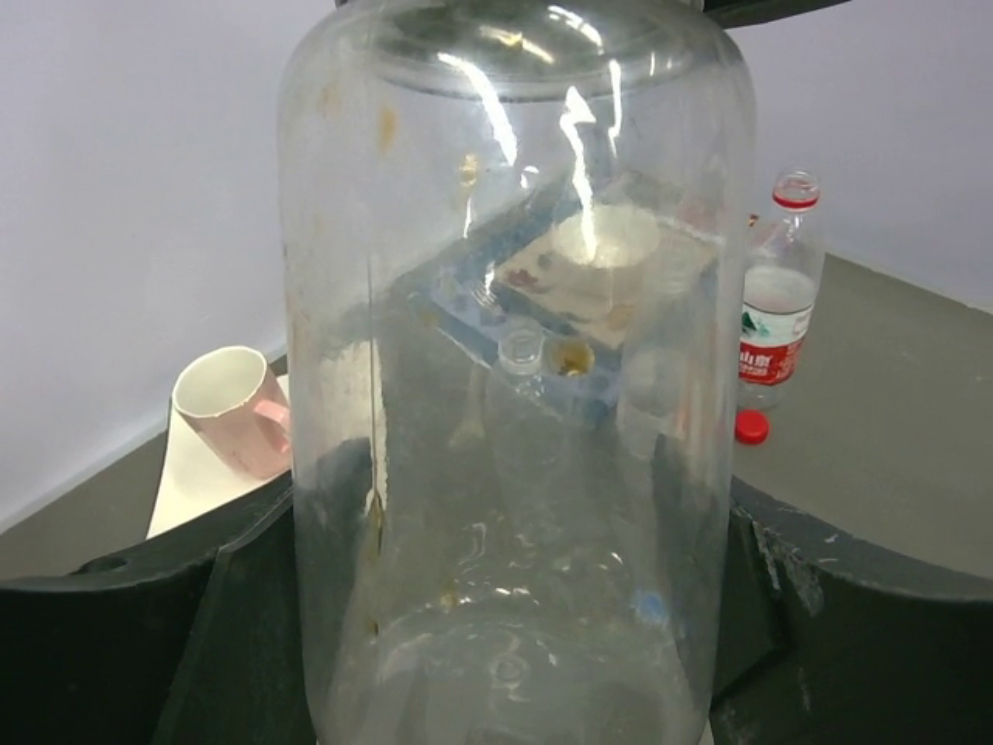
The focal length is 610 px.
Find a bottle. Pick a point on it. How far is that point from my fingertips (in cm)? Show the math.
Where the fingertips would meet: pixel (508, 451), depth ≈ 14.9 cm
Bottle: pixel (787, 259), depth ≈ 45.7 cm
Ahead = object depth - fingertip depth = 45.7 - 14.9 = 30.8 cm
Right of the fingertips ≈ 21.4 cm
Down from the fingertips ≈ -10.5 cm
Straight-line distance = √(ahead² + right² + down²) = √(30.8² + 21.4² + (-10.5)²) = 38.9 cm
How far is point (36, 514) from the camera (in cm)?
59.6
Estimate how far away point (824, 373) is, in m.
0.592
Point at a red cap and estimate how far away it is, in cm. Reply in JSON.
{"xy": [750, 422], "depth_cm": 54.8}
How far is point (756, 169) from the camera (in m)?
0.773
